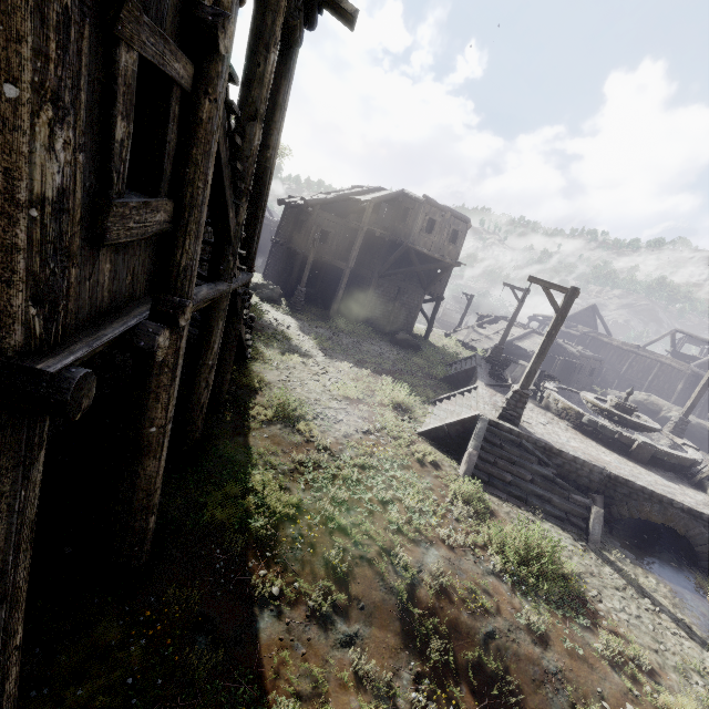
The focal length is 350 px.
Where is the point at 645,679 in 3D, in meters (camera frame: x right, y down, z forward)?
(5.07, 5.67, 6.18)

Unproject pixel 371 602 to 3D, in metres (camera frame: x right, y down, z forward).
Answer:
(0.29, 4.25, 6.09)

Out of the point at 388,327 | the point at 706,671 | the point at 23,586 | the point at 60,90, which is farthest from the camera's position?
the point at 388,327

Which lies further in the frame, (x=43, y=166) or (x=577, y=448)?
(x=577, y=448)

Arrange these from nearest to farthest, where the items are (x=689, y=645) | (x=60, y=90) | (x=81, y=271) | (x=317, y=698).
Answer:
(x=60, y=90) < (x=81, y=271) < (x=317, y=698) < (x=689, y=645)

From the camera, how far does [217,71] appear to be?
11.7ft

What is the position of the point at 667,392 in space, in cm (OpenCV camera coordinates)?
(3010, 368, 3409)

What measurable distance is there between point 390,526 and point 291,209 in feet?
80.8

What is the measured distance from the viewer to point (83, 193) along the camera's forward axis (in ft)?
7.67

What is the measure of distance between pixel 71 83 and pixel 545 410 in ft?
56.3

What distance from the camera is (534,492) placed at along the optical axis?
10.5m

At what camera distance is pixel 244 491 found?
7.25 metres

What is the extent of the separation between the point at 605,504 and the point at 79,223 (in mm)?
13934

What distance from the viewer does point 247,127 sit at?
5645mm

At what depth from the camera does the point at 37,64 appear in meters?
1.72

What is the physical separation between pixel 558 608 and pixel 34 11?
1029 cm

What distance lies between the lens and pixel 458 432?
39.2 feet

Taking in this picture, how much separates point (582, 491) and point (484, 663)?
718cm

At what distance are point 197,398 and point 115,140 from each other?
523cm

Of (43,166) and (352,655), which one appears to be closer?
(43,166)

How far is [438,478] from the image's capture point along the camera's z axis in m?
10.2

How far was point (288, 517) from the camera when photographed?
23.0ft
